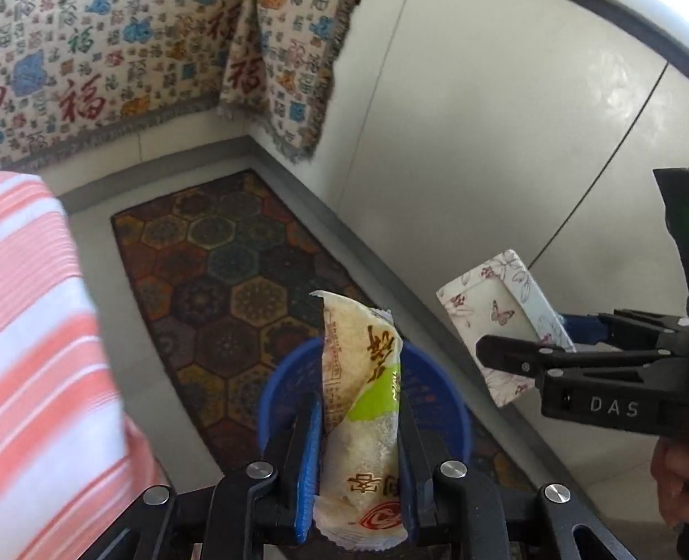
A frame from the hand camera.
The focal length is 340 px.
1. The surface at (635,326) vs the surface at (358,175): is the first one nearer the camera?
yes
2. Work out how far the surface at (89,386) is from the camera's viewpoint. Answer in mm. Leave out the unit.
128
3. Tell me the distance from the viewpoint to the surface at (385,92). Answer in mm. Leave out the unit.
570
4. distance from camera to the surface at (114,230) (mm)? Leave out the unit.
770
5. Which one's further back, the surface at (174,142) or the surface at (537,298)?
surface at (174,142)
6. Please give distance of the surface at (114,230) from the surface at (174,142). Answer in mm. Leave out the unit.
298
